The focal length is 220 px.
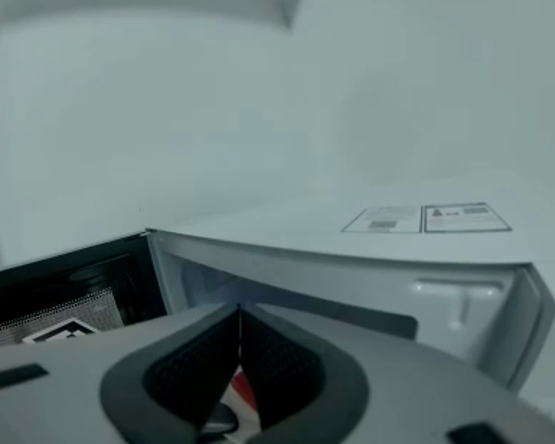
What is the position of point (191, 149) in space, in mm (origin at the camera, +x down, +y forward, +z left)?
(-172, 467, 202)

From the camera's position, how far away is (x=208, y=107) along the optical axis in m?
0.481

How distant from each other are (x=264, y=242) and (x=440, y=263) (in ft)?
0.305

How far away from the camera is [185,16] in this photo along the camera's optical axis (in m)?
0.414

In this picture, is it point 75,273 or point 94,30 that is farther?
point 94,30

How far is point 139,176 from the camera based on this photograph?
0.407 meters

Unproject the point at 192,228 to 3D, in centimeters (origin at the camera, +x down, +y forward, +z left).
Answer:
(0.8, 22.4, 9.2)

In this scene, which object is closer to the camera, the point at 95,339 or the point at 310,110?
the point at 95,339

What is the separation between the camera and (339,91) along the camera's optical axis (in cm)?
55.0

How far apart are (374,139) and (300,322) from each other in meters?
0.546

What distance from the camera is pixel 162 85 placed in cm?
41.2

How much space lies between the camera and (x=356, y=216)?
6.31 inches

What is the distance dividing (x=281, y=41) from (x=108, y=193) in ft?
2.311

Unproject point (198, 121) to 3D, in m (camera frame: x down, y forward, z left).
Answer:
(-0.244, 0.470, 0.189)

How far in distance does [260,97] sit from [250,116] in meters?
0.073

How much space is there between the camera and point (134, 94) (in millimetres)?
379

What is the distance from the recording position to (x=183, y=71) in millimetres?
435

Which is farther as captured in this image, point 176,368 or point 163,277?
point 163,277

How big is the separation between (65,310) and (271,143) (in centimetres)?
57.7

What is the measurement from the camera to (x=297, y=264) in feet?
0.398

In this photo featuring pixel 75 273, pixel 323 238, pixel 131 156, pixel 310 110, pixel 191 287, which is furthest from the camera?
pixel 310 110

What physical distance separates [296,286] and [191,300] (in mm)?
244

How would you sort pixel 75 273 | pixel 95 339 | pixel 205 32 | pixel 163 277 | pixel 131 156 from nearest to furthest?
1. pixel 95 339
2. pixel 75 273
3. pixel 163 277
4. pixel 131 156
5. pixel 205 32
